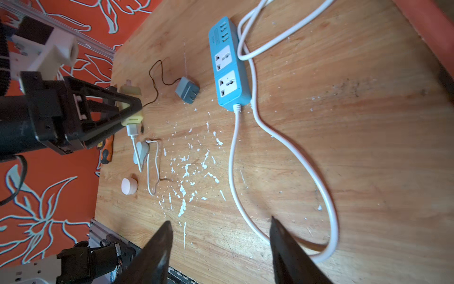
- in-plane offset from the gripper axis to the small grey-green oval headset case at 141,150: Left by 22.6 centimetres and down by 13.6 centimetres.
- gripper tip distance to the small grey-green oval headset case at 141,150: 41.0 centimetres.
